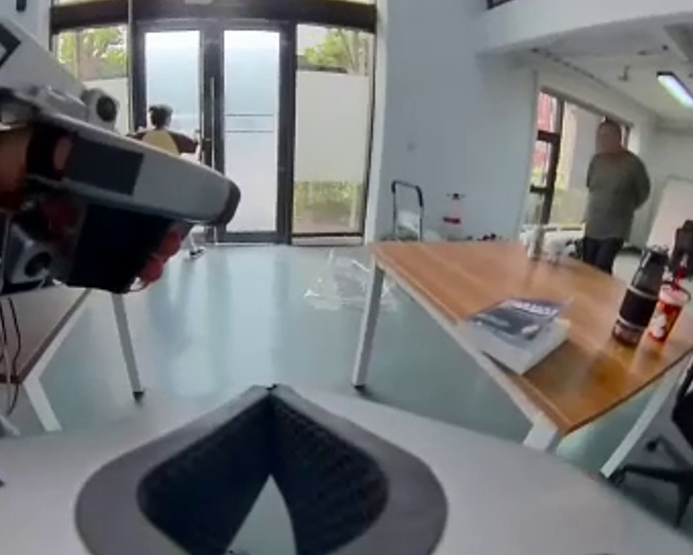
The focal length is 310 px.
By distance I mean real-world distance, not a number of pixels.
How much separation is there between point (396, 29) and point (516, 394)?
346.3 centimetres

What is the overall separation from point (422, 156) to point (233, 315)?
8.659 feet

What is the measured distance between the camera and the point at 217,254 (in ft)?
9.861

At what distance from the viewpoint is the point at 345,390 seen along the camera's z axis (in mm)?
1554

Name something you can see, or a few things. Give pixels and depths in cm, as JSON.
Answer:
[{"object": "book", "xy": [520, 325], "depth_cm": 66.5}]

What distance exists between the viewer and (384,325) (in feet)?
7.090

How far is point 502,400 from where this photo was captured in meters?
1.602

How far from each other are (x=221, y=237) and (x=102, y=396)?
92.24 inches

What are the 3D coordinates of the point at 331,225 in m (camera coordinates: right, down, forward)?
(-0.172, -0.617, 3.649)

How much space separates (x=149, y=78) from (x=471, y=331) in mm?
3435

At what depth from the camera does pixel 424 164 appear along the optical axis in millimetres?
3362

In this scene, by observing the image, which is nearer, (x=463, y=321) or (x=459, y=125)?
(x=463, y=321)

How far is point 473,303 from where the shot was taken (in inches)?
35.15

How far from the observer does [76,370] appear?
1211 mm

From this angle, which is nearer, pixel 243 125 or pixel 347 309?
pixel 347 309

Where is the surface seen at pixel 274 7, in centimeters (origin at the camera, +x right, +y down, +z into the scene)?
(-59.6, -273.2, 237.2)

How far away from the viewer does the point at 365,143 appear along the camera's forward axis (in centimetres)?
337.6

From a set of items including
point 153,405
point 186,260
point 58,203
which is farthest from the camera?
point 186,260
